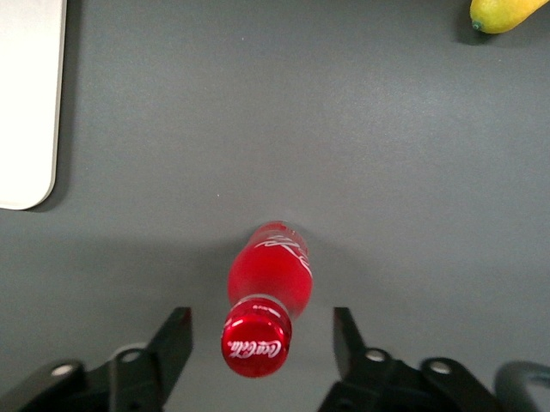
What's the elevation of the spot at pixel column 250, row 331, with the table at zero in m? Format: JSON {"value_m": 0.179}
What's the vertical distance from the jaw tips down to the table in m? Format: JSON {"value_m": 0.157}
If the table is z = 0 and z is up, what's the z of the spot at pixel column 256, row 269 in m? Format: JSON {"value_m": 0.123}
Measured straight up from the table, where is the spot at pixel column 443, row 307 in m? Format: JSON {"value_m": 0.000}
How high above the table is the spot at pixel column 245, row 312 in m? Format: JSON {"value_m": 0.174}
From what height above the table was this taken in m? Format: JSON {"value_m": 0.306}
